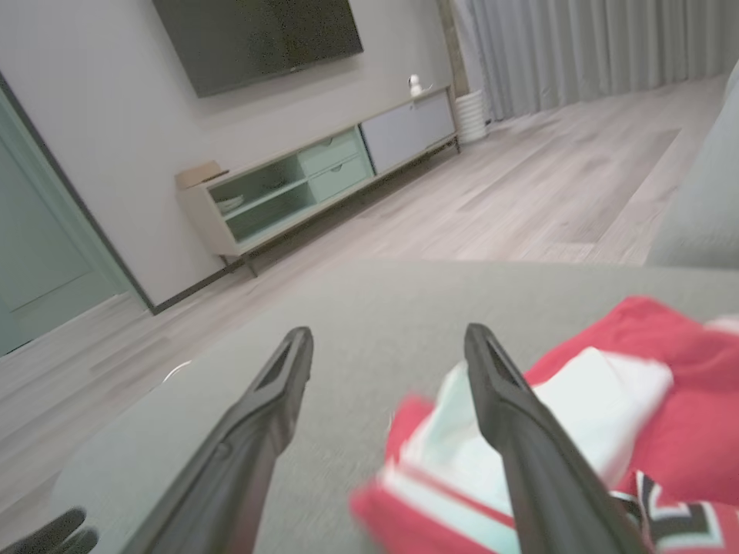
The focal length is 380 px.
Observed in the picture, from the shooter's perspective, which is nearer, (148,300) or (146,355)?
(146,355)

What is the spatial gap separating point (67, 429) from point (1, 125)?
6.263 feet

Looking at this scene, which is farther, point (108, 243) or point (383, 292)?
point (108, 243)

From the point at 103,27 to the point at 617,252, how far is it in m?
2.28

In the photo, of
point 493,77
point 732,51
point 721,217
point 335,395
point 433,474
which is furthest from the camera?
point 493,77

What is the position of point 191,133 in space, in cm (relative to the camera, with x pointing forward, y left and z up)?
(203.9, 91.9, 73.9)

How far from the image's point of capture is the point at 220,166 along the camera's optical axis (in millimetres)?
2139

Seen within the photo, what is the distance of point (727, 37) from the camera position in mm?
2407

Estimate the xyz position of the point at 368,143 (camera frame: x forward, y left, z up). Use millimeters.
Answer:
(2401, 6, 817)

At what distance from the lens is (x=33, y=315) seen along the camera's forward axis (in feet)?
7.72

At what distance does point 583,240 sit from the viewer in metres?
1.16

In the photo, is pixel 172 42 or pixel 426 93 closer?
pixel 172 42

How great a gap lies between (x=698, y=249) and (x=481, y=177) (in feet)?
6.29

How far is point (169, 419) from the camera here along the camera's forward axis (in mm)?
377

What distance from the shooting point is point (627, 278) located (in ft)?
1.04

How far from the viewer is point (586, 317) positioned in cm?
27.2

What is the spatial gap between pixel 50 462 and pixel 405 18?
330.1cm

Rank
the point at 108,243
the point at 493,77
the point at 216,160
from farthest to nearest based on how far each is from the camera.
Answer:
the point at 493,77
the point at 216,160
the point at 108,243

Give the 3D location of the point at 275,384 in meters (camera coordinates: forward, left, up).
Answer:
(0.087, 0.022, -0.025)

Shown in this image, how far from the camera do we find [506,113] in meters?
3.74

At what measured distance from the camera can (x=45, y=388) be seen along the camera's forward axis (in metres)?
1.67

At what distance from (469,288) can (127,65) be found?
215.1 cm

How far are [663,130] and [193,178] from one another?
7.638 feet
